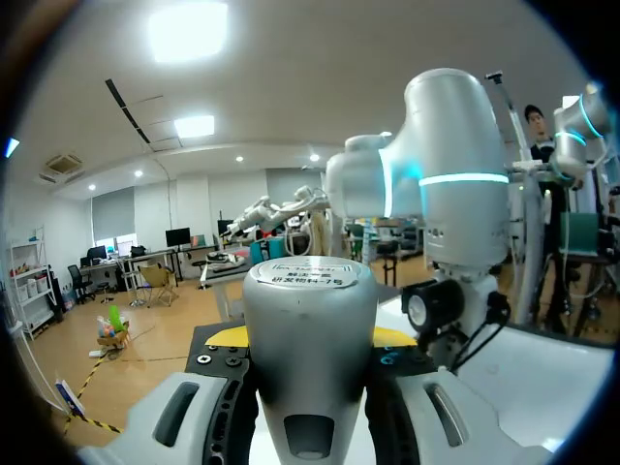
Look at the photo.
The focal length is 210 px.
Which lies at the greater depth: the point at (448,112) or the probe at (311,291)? The point at (448,112).
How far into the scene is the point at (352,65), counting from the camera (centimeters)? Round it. 159 cm.
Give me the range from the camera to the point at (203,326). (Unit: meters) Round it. 0.51 m.
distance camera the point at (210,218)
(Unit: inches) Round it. 172 in.
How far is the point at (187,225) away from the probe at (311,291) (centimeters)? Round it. 507 cm.
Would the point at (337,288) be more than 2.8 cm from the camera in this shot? Yes.
